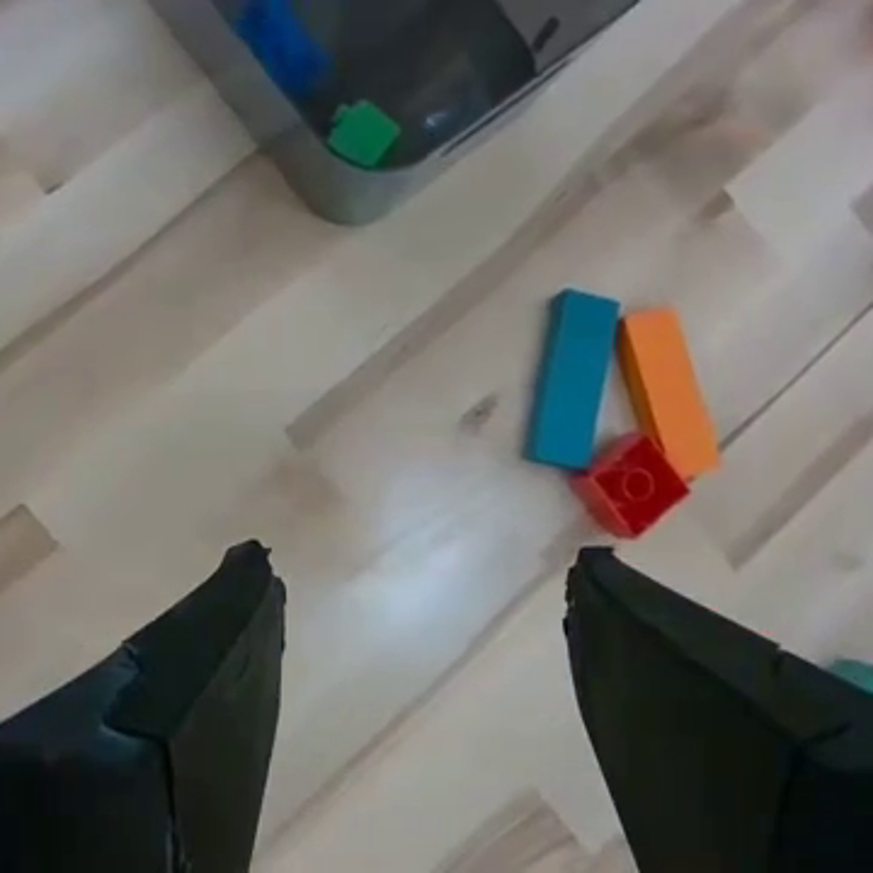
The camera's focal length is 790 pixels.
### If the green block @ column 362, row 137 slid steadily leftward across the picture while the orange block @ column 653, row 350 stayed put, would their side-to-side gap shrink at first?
No

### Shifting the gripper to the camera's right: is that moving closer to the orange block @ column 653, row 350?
Yes

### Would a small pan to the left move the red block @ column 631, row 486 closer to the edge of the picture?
Yes

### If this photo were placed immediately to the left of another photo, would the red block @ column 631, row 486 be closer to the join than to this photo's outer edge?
Yes

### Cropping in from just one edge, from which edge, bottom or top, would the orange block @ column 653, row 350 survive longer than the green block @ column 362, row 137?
Top

